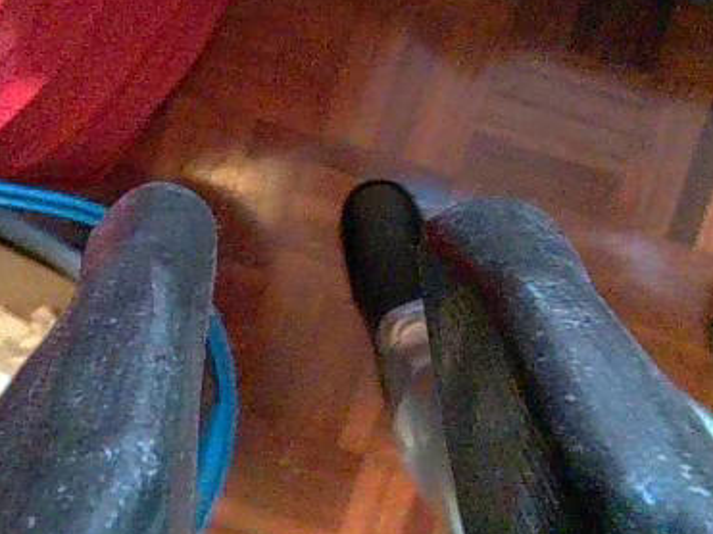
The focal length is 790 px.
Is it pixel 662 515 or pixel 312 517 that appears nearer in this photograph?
pixel 662 515

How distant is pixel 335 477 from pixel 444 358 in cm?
60.4

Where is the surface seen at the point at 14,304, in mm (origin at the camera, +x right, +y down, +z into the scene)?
(-213, 24, 461)

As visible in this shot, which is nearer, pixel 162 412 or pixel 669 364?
pixel 162 412

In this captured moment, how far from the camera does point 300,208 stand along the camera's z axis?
653mm

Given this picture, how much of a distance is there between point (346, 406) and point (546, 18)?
0.362 meters

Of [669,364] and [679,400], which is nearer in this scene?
[679,400]

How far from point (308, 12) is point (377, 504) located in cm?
41.9

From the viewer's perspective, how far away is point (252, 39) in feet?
2.072

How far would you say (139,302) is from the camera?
69mm

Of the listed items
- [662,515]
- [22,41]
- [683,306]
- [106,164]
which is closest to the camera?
[662,515]

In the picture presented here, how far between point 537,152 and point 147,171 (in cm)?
32.8

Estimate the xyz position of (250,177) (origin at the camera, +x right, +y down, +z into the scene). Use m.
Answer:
(-0.091, -0.076, 0.649)

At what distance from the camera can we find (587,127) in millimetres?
649

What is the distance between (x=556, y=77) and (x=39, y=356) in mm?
629

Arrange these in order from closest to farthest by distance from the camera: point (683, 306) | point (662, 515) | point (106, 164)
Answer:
point (662, 515) → point (106, 164) → point (683, 306)

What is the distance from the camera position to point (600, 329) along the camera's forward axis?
72 mm

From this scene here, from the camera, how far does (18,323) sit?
467 millimetres

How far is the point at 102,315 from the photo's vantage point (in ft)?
0.219

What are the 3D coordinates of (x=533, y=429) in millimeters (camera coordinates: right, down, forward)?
(14, 13, 67)

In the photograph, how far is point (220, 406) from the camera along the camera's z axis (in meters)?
0.483

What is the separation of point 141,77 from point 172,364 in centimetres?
50.4

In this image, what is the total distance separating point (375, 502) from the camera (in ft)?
2.233
